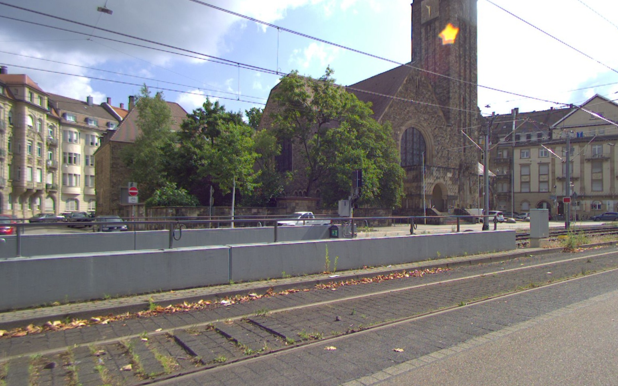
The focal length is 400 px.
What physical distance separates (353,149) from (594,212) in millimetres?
61727

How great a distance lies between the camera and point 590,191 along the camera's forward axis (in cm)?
7706

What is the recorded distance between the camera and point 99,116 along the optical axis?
76.6m

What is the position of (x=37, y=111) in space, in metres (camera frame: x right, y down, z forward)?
(-40.78, -11.68, 61.73)

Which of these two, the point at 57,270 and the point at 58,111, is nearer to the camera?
the point at 57,270

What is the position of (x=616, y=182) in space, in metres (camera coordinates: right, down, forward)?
(60.72, -2.05, 75.31)

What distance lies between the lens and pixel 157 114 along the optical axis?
44465mm

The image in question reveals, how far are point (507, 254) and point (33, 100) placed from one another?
69.6 meters

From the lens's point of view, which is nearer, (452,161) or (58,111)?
(452,161)

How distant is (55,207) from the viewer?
67.9 meters

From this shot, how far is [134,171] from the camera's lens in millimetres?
43939

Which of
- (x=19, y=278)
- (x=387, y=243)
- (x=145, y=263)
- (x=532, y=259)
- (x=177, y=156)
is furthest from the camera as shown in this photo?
(x=177, y=156)

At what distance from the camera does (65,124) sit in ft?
228

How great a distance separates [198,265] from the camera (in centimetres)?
676

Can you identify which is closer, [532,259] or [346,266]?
[346,266]

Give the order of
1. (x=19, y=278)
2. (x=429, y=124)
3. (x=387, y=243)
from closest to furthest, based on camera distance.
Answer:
(x=19, y=278)
(x=387, y=243)
(x=429, y=124)

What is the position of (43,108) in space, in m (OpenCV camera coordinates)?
(-40.48, -12.45, 62.81)

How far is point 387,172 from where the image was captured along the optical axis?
38.6 m

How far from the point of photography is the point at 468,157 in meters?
58.5

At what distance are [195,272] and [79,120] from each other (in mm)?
77356

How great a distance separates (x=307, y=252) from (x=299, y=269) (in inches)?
14.0

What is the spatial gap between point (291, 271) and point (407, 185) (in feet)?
137

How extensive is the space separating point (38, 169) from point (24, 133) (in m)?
5.87
